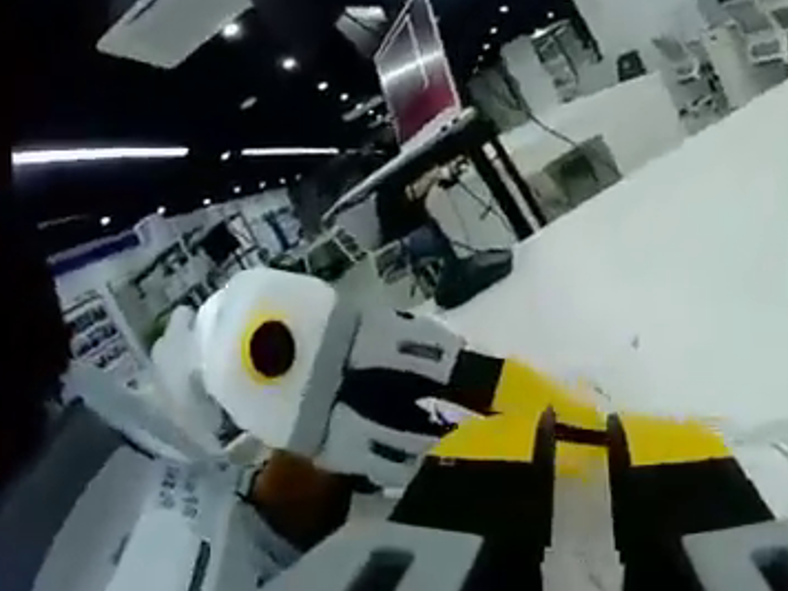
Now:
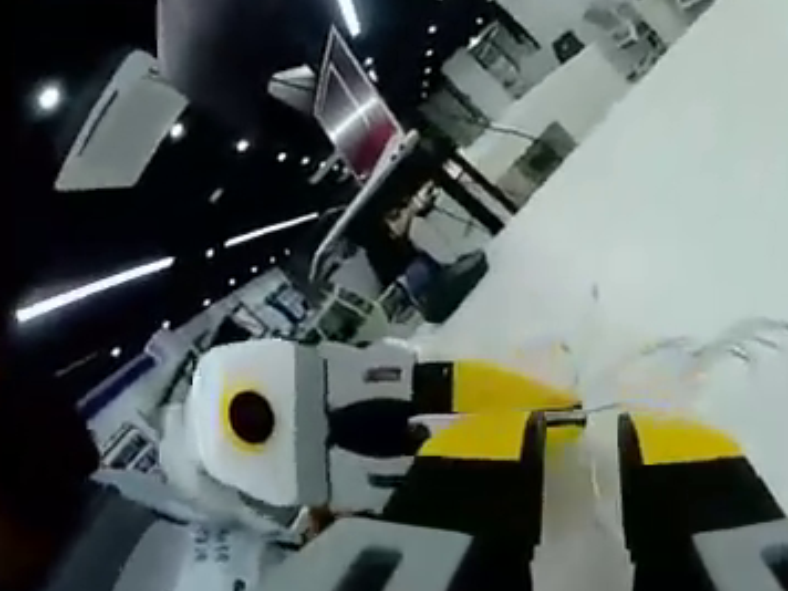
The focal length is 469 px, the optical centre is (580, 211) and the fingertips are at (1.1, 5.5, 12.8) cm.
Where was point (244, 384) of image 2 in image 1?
[274, 314]
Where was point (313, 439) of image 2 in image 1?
[324, 389]
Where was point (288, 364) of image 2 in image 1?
[325, 309]
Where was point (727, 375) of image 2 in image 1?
[765, 463]
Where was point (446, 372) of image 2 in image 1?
[494, 369]
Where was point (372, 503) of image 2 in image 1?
[368, 471]
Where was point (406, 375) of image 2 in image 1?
[447, 358]
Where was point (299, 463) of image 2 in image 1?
[303, 409]
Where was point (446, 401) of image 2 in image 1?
[485, 397]
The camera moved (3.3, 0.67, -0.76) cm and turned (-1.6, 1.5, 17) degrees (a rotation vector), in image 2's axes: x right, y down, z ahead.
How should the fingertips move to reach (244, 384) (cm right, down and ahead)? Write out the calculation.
In image 1: (274, 314)
Lens distortion: too large to triangulate
Estimated depth ≈ 14.5 cm
Right of the camera ≈ -13.7 cm
Down from the camera ≈ 7.1 cm
Offset = (right, down, depth) − fingertips = (-13.7, 7.1, 14.5) − (1.1, 5.5, 12.8) = (-14.8, 1.6, 1.7) cm
Would the fingertips close on that exact spot? no
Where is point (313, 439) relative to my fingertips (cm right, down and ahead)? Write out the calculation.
In image 1: (324, 389)
Lens distortion: too large to triangulate
Estimated depth ≈ 16.6 cm
Right of the camera ≈ -11.9 cm
Down from the camera ≈ 10.2 cm
Offset = (right, down, depth) − fingertips = (-11.9, 10.2, 16.6) − (1.1, 5.5, 12.8) = (-13.0, 4.7, 3.8) cm
Would the fingertips close on that exact spot? no
